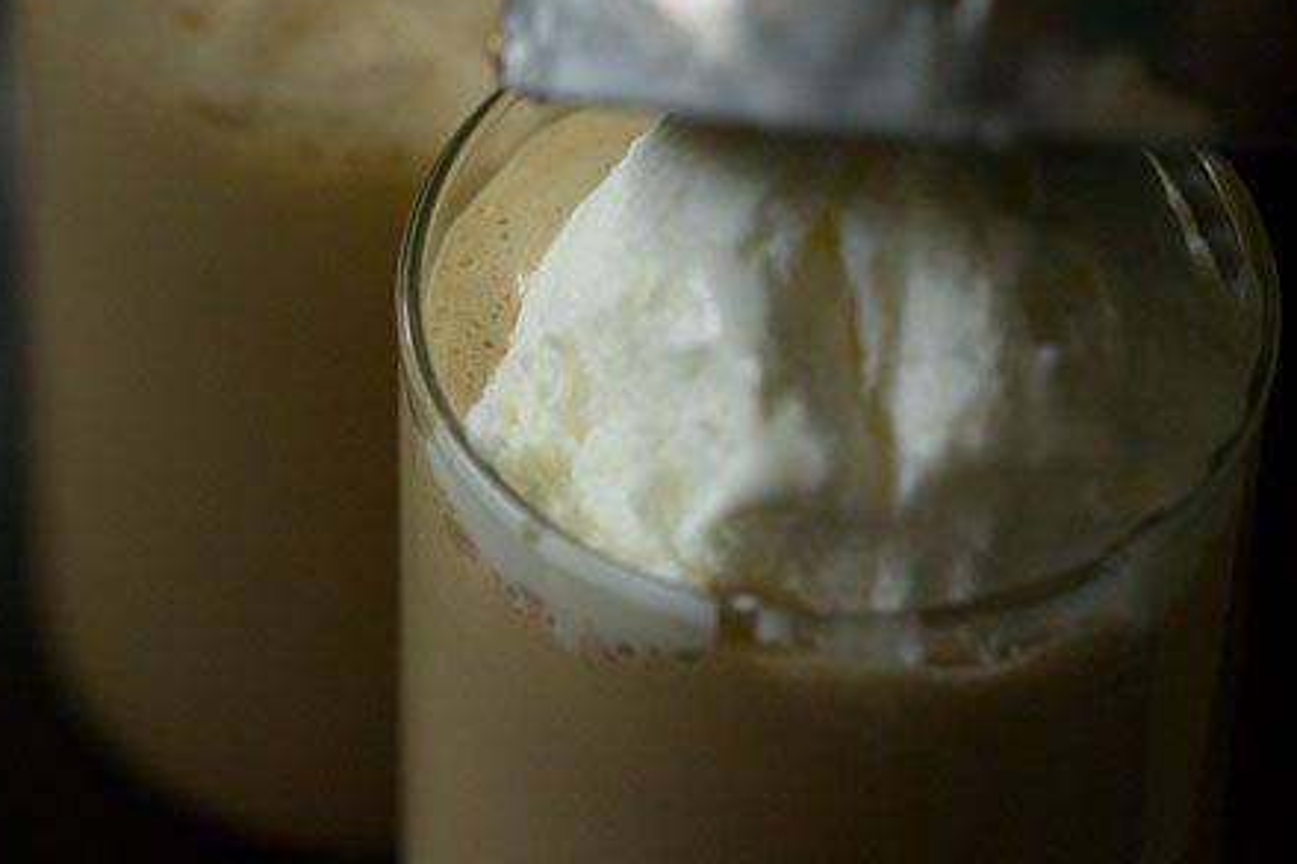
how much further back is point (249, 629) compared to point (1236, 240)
By about 0.094 m.
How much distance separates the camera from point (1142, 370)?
The depth is 0.367 m.
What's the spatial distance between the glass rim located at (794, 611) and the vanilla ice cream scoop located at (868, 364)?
That's roughly 0.019 m.
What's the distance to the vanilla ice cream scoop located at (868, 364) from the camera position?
Around 0.361 m.
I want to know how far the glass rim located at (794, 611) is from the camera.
Approximately 0.358 m.
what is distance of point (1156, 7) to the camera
It's roughly 0.346 m from the lens.
